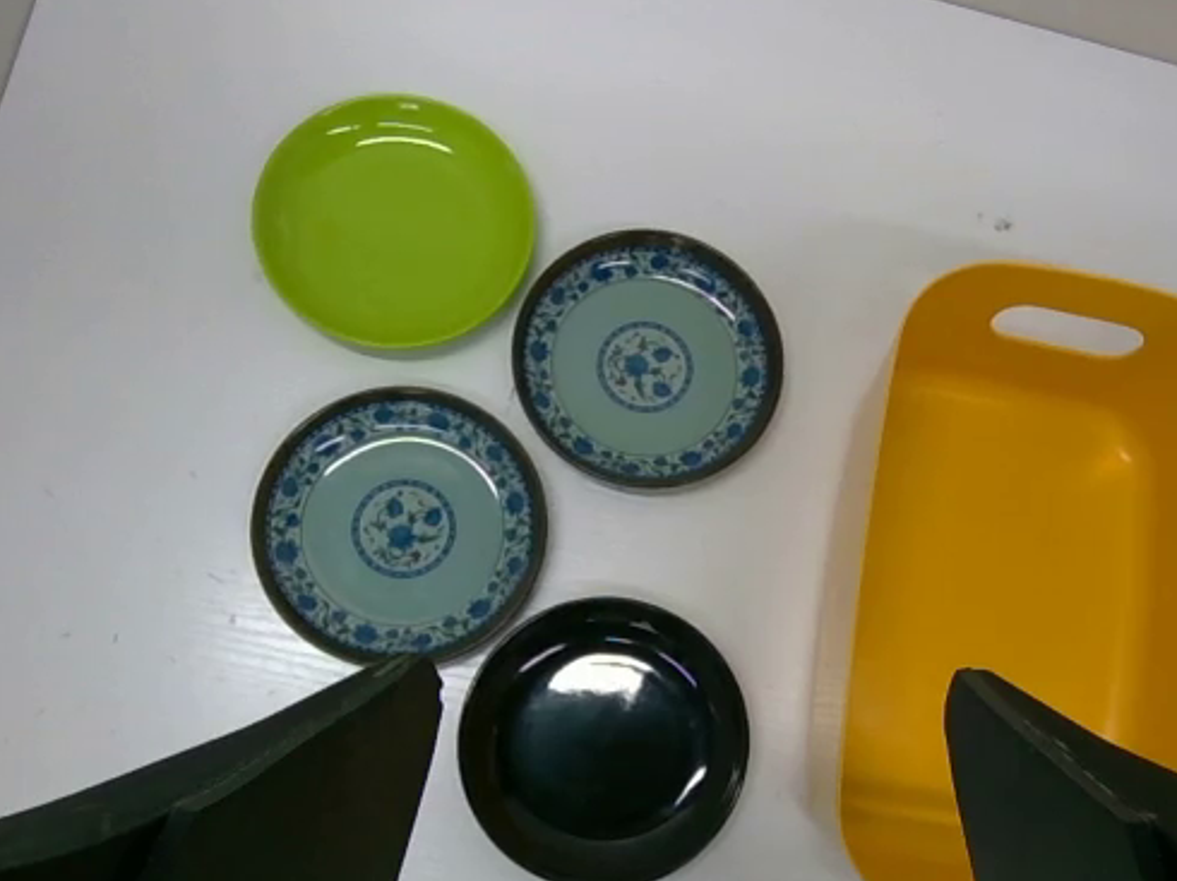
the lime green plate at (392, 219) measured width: 15.0 cm.
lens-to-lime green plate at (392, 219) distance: 52.6 cm.
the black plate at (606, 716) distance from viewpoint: 49.7 cm.
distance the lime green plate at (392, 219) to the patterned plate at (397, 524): 17.4 cm.
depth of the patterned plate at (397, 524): 50.4 cm.
